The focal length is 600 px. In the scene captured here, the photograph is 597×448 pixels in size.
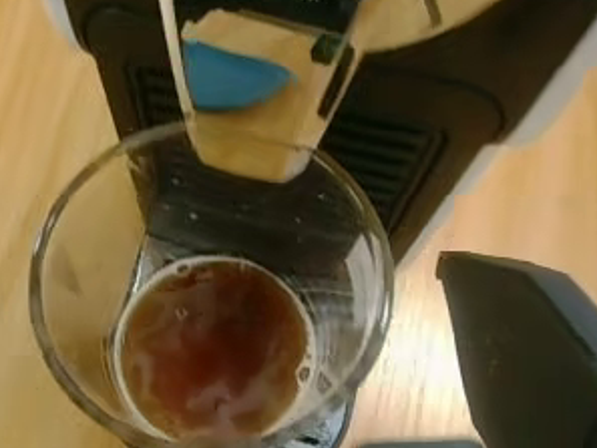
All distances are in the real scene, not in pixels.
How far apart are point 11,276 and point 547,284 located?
197mm

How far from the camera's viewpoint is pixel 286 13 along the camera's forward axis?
0.071m

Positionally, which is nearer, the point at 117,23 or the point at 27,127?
the point at 117,23

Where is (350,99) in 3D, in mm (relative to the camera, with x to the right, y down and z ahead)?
(10, -24, 128)

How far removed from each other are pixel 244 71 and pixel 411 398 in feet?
0.560

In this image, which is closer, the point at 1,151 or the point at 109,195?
the point at 109,195

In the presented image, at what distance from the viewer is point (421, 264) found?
0.805ft

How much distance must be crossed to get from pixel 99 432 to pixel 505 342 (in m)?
0.153

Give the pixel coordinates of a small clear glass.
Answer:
[214, 324]

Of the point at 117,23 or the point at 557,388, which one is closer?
the point at 557,388

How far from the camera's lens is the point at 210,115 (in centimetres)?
8.6

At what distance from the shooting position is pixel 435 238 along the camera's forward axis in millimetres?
251

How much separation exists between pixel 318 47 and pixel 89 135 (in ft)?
0.672

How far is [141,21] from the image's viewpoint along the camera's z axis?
118 millimetres

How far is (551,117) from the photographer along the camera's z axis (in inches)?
4.86

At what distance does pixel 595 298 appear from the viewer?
9.75 inches

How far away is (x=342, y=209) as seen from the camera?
13.1 cm

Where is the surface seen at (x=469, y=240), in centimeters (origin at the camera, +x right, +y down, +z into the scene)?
(6.7, 0.7, 25.3)
